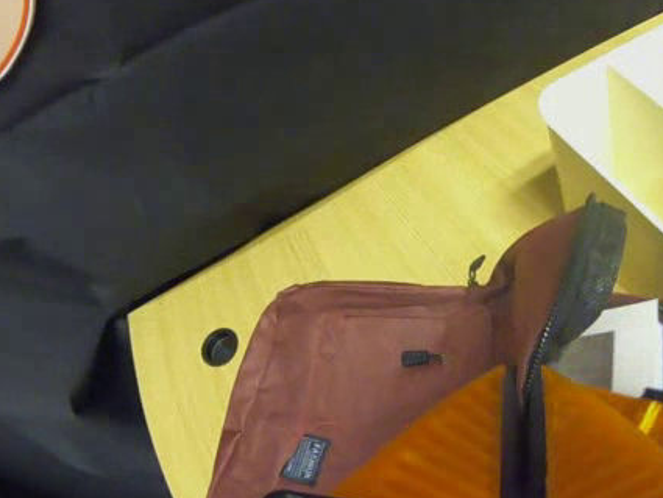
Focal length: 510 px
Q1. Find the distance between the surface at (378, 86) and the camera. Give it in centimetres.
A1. 54.5 cm.

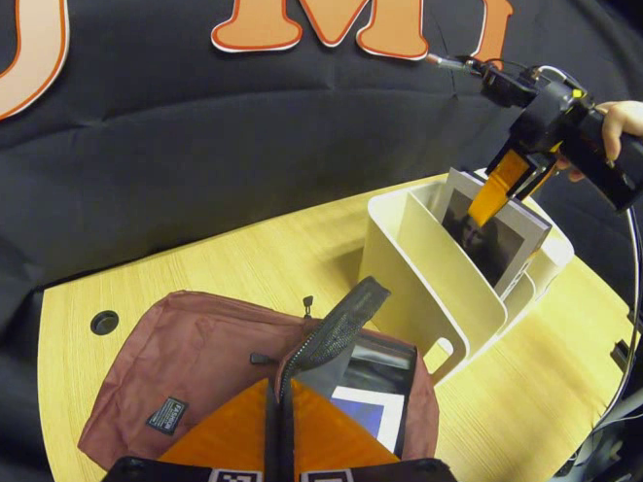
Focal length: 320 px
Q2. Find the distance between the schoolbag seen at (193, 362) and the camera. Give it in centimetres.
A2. 30.3 cm.

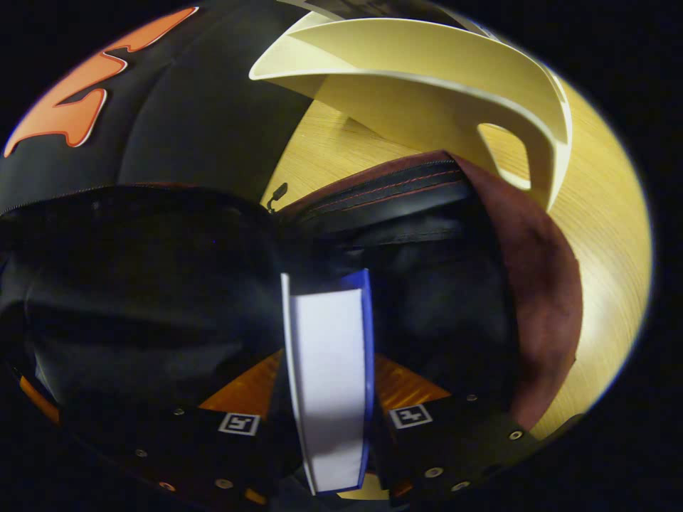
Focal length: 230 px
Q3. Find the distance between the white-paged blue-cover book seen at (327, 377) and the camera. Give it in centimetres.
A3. 8.4 cm.

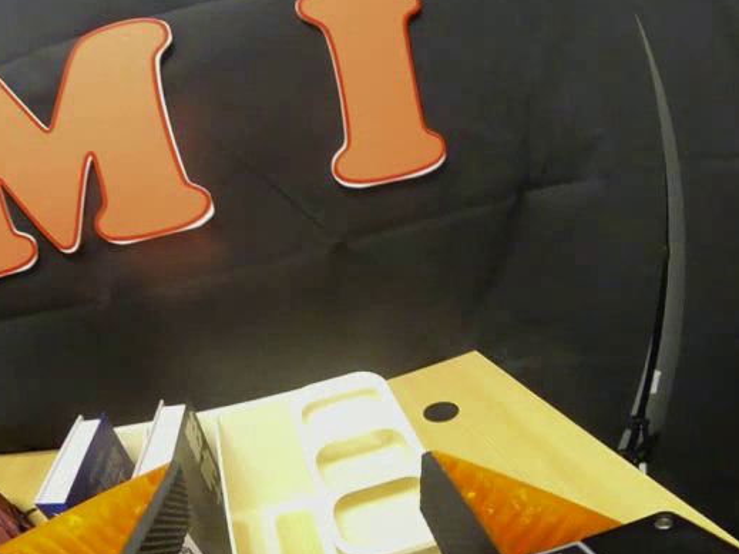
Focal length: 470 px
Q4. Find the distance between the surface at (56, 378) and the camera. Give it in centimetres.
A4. 56.2 cm.

